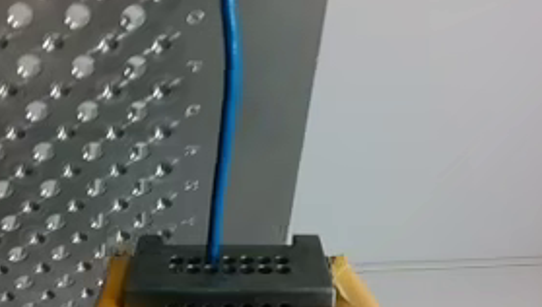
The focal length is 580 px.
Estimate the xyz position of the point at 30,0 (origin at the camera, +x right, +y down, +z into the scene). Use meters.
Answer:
(-0.086, -0.054, 0.206)

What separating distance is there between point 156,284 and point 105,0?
0.134m

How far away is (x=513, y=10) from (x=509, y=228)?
18.48 inches

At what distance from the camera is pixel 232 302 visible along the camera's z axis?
11.0cm

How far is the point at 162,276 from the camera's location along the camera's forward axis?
11.2cm

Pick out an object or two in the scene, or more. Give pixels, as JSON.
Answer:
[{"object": "cable", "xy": [230, 111]}]

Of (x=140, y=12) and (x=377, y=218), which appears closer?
(x=140, y=12)

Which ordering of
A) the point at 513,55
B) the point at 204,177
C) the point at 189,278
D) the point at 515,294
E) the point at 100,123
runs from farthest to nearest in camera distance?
the point at 515,294
the point at 513,55
the point at 204,177
the point at 100,123
the point at 189,278

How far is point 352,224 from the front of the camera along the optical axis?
1.099m

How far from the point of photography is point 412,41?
0.885 metres

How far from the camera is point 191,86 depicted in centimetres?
23.7

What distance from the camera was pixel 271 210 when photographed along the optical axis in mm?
282

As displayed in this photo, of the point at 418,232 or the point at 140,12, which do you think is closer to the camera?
the point at 140,12

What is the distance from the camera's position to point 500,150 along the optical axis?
105.0 cm

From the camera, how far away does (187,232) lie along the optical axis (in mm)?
281

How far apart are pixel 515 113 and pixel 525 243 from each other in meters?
0.339

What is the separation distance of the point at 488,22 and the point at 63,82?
0.787 meters

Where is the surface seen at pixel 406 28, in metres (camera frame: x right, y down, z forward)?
(0.191, -0.176, 0.869)
